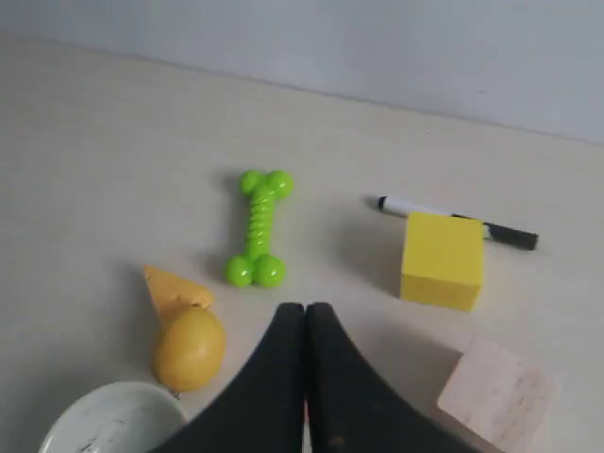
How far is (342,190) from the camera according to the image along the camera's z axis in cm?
50.8

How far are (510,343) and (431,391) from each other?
3.09 inches

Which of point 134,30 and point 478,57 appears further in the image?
point 134,30

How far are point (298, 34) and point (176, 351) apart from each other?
0.37 metres

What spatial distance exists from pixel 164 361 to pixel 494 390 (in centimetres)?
24.5

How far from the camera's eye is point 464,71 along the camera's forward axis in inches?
19.12

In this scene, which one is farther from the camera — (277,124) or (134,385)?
(277,124)

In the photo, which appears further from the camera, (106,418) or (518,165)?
(518,165)

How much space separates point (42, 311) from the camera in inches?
18.82

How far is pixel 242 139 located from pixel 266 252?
0.589 feet

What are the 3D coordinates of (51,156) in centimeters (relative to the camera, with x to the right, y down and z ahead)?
(-32.0, -6.6, 60.3)

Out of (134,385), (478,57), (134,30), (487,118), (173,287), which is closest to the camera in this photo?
(134,385)

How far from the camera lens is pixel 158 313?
41.6 centimetres

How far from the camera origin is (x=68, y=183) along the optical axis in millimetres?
572

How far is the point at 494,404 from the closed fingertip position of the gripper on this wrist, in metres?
0.25

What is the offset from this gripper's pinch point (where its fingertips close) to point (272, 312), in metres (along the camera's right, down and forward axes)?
(-0.028, 0.065, 0.318)

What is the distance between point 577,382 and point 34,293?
51.4 cm

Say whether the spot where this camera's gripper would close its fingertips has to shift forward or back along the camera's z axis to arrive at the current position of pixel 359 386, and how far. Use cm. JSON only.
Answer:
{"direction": "back", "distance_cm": 4.1}

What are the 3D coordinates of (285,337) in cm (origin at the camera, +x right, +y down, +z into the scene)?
(-0.3, 2.7, 9.6)

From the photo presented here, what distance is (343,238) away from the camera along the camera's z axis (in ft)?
1.55

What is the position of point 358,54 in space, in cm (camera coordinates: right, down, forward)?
(6.5, -17.3, 52.5)

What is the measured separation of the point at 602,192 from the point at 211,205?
0.40m

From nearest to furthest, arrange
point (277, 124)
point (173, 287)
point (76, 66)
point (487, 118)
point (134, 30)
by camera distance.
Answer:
1. point (173, 287)
2. point (487, 118)
3. point (277, 124)
4. point (134, 30)
5. point (76, 66)

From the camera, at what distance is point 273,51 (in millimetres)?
576

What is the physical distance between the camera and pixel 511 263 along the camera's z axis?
0.43m

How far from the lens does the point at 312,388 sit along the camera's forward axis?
9.1 cm

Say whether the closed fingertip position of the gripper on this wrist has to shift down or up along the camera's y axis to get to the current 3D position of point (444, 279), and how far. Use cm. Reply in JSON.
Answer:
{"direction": "down", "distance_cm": 2.3}
